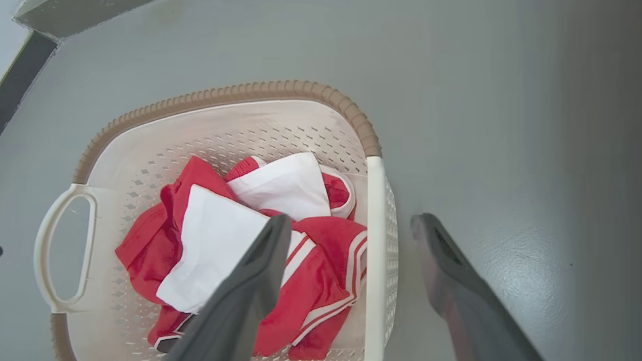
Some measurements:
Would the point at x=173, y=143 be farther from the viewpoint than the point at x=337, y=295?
Yep.
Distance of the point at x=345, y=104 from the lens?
19.8 centimetres.
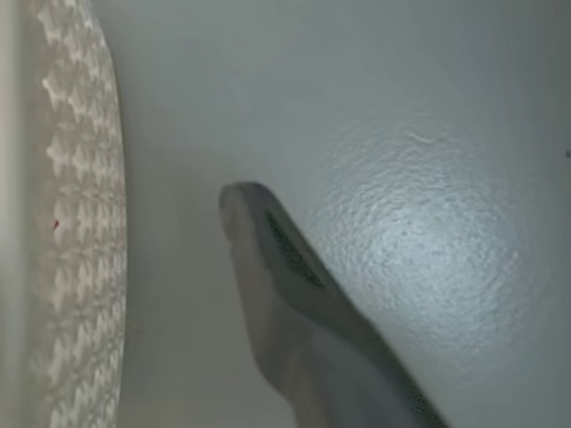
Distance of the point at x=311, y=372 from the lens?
8.3 centimetres.
